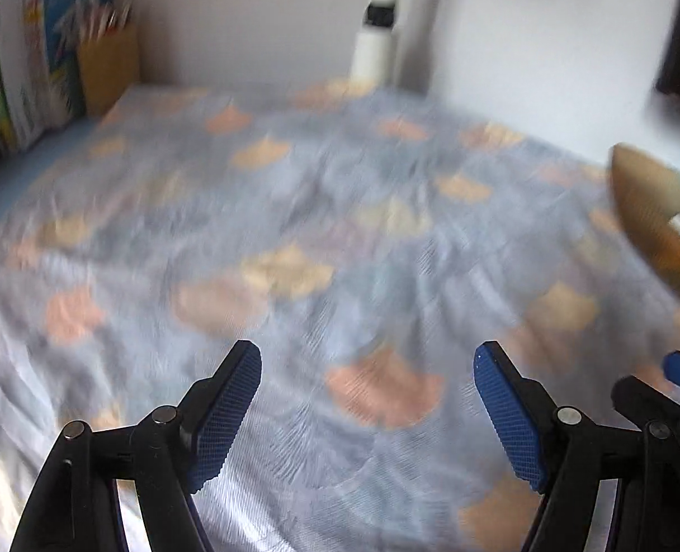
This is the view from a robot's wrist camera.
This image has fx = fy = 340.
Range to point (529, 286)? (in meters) approx. 0.215 m
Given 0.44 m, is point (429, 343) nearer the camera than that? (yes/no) yes
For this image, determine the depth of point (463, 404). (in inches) approx. 6.2 in
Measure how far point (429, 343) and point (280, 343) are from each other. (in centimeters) approx. 8.0 cm
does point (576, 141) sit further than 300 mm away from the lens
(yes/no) yes
